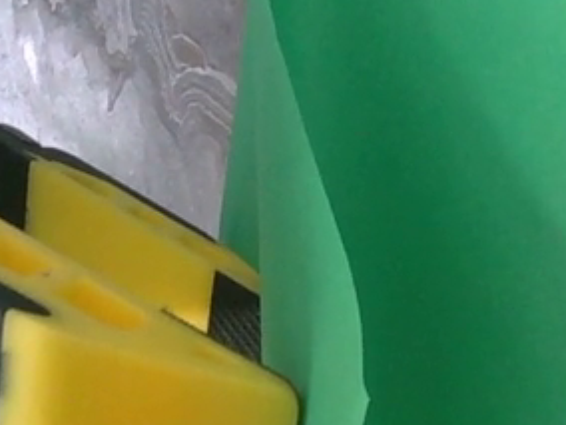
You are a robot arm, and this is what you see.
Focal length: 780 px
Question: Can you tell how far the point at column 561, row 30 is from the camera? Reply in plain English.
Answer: The distance between the lens and the point at column 561, row 30 is 9.7 cm.

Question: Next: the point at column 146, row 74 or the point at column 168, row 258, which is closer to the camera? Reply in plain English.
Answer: In the comparison between the point at column 146, row 74 and the point at column 168, row 258, the closer to the camera is the point at column 168, row 258.

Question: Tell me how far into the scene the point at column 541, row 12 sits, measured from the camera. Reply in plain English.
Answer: In this image, the depth of the point at column 541, row 12 is roughly 9.9 cm.

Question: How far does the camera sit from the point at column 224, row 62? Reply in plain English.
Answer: The camera is separated from the point at column 224, row 62 by 16.8 cm.

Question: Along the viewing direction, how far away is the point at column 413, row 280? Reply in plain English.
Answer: Looking through the camera, the point at column 413, row 280 is about 11.4 cm away.

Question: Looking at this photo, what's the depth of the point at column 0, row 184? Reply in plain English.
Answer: From where the picture was taken, the point at column 0, row 184 is about 14.3 cm away.

